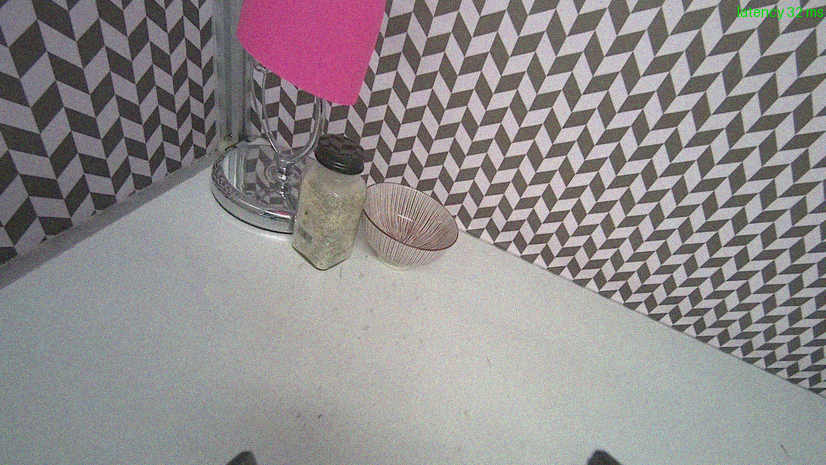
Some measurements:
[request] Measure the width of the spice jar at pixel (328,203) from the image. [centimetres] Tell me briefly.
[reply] In reality, the spice jar at pixel (328,203) is 5.8cm wide.
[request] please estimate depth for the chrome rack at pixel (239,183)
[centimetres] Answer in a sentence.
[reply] From where the picture was taken, the chrome rack at pixel (239,183) is about 36.9cm away.
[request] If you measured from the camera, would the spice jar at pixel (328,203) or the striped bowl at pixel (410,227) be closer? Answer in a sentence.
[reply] Looking at the spice jar at pixel (328,203) and the striped bowl at pixel (410,227), what sits nearer the lens is the spice jar.
